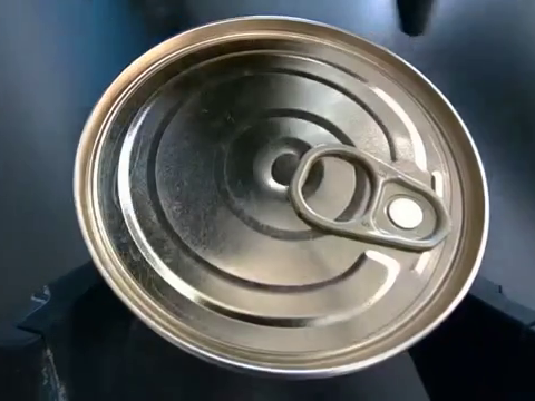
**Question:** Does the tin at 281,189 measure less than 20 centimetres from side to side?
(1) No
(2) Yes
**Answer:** 2

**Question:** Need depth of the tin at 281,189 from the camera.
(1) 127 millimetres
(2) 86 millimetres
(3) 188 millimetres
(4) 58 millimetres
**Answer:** 2

